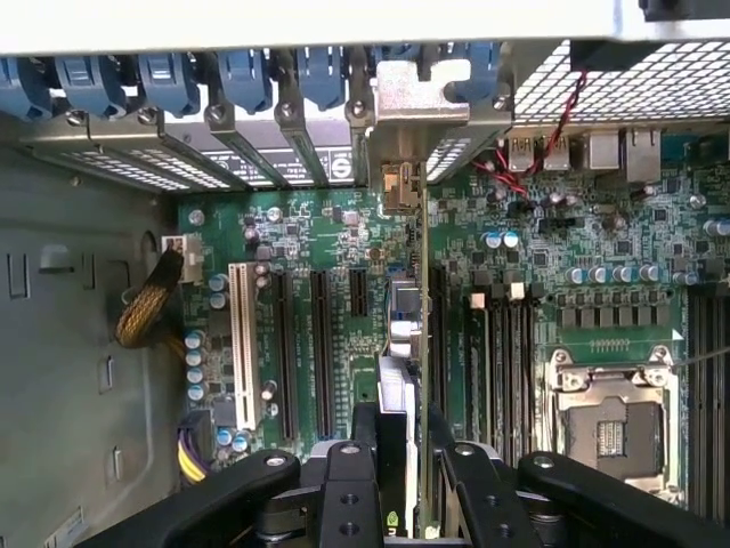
Checking: how far is the surface at 414,515 from the empty CPU socket at 610,428 in centimeters? Answer in a sentence.
The empty CPU socket at 610,428 lies at a distance from the surface at 414,515 of about 15.6 cm.
Measure the straight-line distance from the surface at 457,508 to the surface at 447,200. Give it in centimeters. Answer in a sentence.
The vector from the surface at 457,508 to the surface at 447,200 has a length of 17.2 cm.
Given 20 cm, is the empty CPU socket at 610,428 nearer the camera than that?
No.
What's the distance from my viewpoint to the surface at 447,200 in centimeters? Answer in a sentence.
The estimated depth of the surface at 447,200 from the camera is 23.8 cm.
I want the depth gap: how far behind the surface at 457,508 is the surface at 559,280 in centimeters? Answer in a sentence.
In this image, the surface at 559,280 is behind the surface at 457,508 by roughly 14.9 cm.
Could you work out the distance between the surface at 245,277 and the surface at 635,131 in centimeters? Answer in a sentence.
The 3D distance between the surface at 245,277 and the surface at 635,131 comes to 19.9 cm.
If you stretched a string from the surface at 559,280 straight to the surface at 248,75, how long would it be in centimeters? Answer in a sentence.
The real-world distance between the surface at 559,280 and the surface at 248,75 is approximately 19.2 cm.
